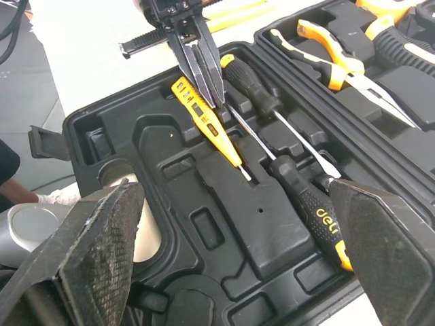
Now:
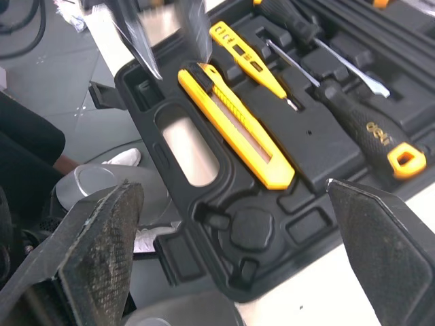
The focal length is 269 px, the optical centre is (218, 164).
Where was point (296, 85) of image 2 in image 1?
[251, 155]
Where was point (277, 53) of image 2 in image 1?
[237, 120]
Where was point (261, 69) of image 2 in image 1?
[217, 133]
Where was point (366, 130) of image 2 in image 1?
[316, 215]
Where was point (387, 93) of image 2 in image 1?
[339, 176]
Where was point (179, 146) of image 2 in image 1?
hidden
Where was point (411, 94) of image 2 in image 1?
[360, 180]
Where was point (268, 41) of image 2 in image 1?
[229, 106]
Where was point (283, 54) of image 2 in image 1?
[242, 121]
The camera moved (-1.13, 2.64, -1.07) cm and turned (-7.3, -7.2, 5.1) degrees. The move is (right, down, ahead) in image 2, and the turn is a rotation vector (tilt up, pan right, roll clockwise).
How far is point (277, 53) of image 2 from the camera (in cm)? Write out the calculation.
Same point in image 1: (237, 120)
Lens distortion: small
Without the rotation = (237, 120) rotated by (7.3, 7.2, -5.1) degrees = (267, 80)
Shift in y = 80 - 53 = 27 px
Pixels from centre = 80 - 164 = -84 px
Depth = (focal length * move down - pixels from centre * move ahead) / shift = (269 * 2.64 - (-84) * (-1.07)) / 27 = (710.16 - 89.88) / 27 = 620.28 / 27 = 23.0 cm
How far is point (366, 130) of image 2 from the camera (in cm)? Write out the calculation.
Same point in image 1: (316, 215)
Lens distortion: small
Without the rotation = (316, 215) rotated by (7.3, 7.2, -5.1) degrees = (357, 171)
Shift in y = 171 - 130 = 41 px
Pixels from centre = 171 - 164 = 7 px
Depth = (focal length * move down - pixels from centre * move ahead) / shift = (269 * 2.64 - 7 * (-1.07)) / 41 = (710.16 - (-7.49)) / 41 = 717.65 / 41 = 17.5 cm
